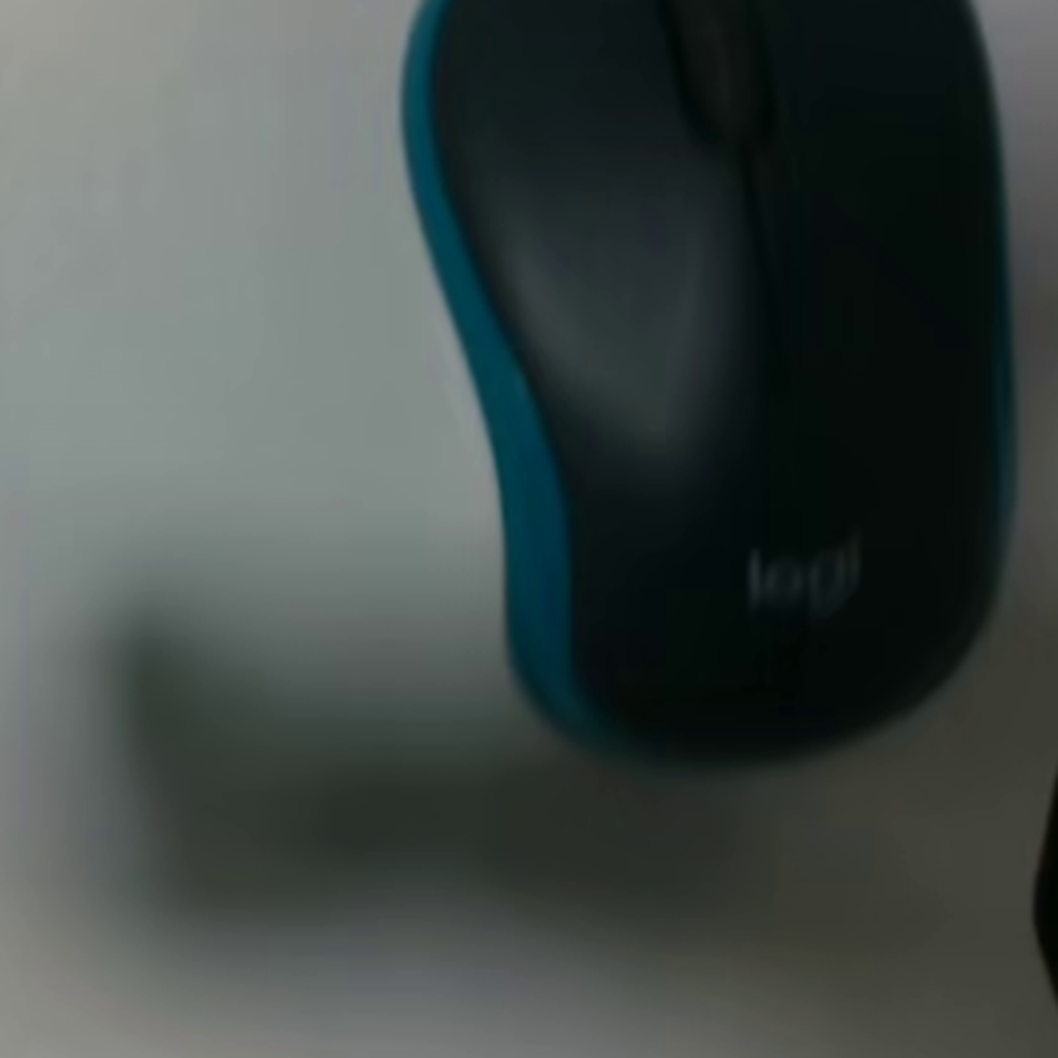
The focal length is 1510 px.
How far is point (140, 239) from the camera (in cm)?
17.9
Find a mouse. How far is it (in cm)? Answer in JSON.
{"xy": [723, 296], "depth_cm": 14.6}
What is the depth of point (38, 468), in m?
0.186
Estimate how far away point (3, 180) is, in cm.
17.6
